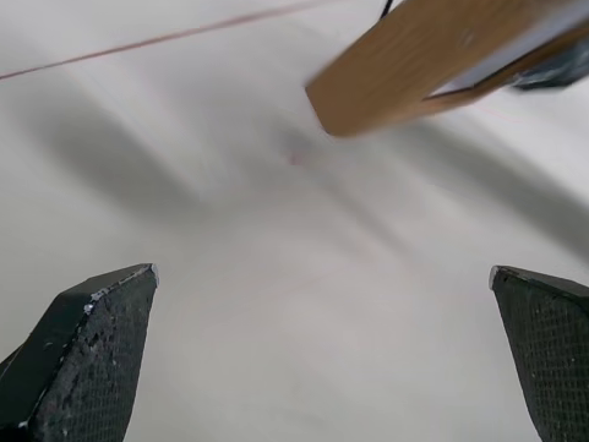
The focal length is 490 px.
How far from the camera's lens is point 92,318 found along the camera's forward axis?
6.8 centimetres

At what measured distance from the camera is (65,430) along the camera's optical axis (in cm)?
5.9

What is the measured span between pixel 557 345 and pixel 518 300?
0.049 ft

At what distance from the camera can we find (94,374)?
0.221 feet

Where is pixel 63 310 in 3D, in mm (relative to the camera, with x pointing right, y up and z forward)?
(-34, -13, 68)

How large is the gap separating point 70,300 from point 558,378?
0.078 meters

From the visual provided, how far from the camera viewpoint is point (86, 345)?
0.065m

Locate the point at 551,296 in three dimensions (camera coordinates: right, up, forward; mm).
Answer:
(43, -13, 81)

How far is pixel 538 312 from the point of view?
0.279ft

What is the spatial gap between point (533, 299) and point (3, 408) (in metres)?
0.084

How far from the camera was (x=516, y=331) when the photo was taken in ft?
0.305

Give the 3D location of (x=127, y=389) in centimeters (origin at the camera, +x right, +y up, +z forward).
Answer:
(-2.8, -2.9, 8.0)

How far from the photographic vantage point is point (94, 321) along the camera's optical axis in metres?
0.069

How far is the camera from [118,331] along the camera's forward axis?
7.8cm

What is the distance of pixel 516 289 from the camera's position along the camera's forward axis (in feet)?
0.306
